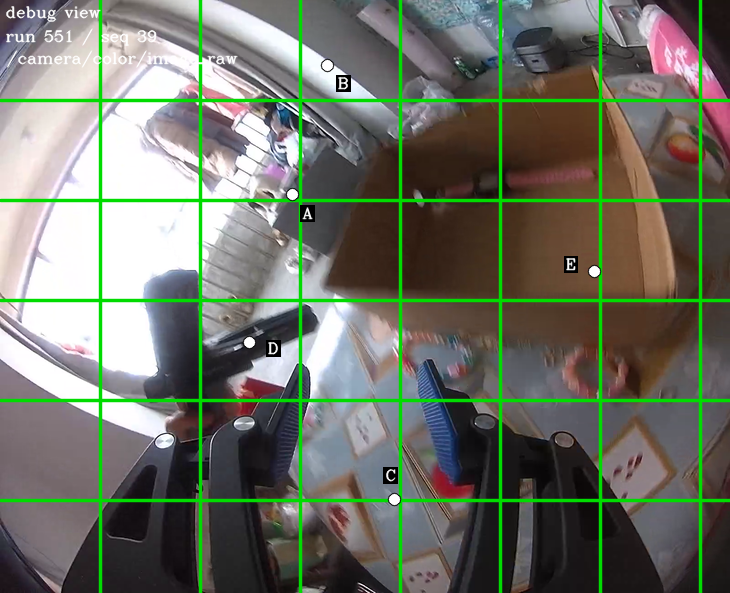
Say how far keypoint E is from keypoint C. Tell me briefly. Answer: Around 35.0 cm.
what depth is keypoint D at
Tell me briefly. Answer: 23.1 cm or so.
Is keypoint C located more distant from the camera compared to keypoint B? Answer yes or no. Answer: No
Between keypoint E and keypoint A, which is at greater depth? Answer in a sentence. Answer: Keypoint A is the more distant one.
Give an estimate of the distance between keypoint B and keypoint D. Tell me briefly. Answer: Around 179.3 cm, point to point.
